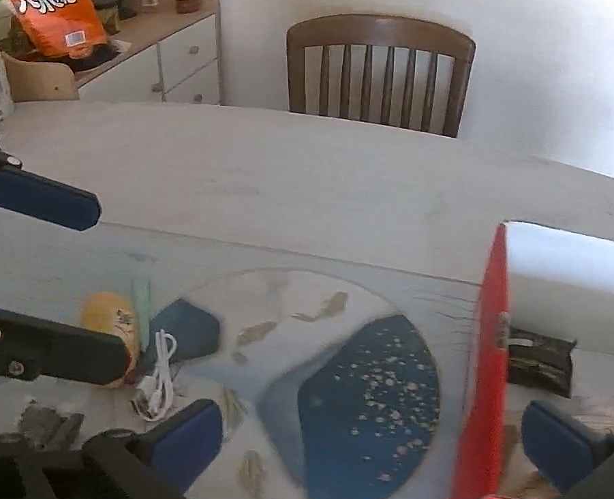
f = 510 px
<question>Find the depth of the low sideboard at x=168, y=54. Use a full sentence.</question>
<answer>Along the camera's viewing axis, the low sideboard at x=168, y=54 is 43.2 inches out.</answer>
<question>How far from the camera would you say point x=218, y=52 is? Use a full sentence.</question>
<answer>By my estimate, point x=218, y=52 is 52.4 inches from the camera.</answer>
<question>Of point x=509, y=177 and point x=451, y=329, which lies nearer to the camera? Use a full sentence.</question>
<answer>In the depth comparison of point x=509, y=177 and point x=451, y=329, the closer one is point x=451, y=329.</answer>
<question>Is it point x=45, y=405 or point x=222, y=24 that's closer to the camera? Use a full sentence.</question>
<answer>Of point x=45, y=405 and point x=222, y=24, the camera is closer to point x=45, y=405.</answer>
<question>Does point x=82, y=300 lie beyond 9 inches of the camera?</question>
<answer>Yes.</answer>
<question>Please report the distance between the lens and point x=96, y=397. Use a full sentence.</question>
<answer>By my estimate, point x=96, y=397 is 13.7 inches from the camera.</answer>
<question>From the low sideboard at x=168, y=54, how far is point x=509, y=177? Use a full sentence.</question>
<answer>The segment joining the low sideboard at x=168, y=54 and point x=509, y=177 has a length of 33.4 inches.</answer>
